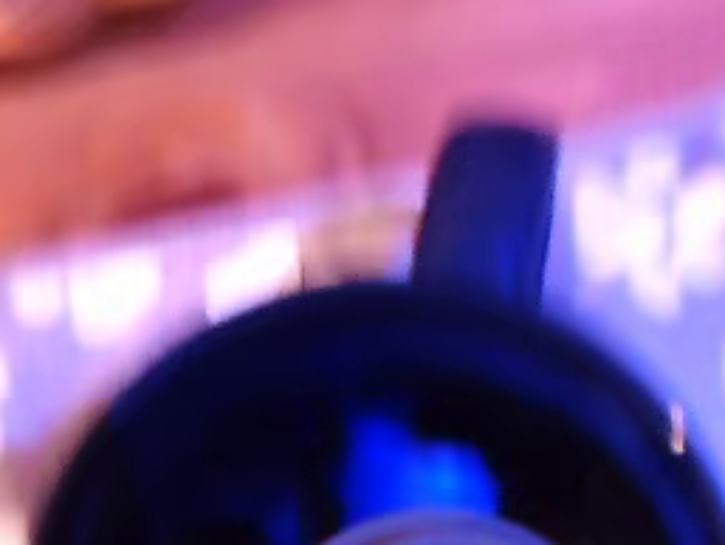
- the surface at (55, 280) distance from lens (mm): 249
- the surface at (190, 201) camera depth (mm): 261
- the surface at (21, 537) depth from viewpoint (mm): 237
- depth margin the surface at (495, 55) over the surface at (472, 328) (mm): 110
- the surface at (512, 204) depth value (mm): 165
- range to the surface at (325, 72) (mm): 268
